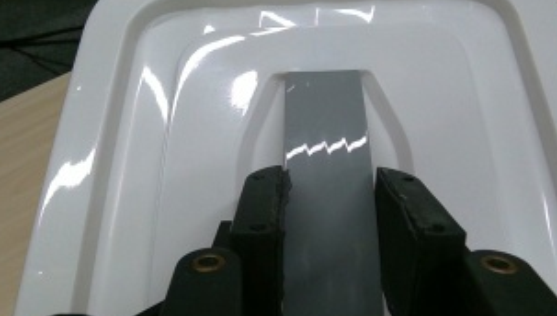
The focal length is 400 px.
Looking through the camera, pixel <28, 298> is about 3.6 in away.
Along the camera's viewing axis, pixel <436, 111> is 4.4 in out.
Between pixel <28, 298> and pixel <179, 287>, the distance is 2.1 in.
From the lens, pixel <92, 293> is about 3.8 in away.
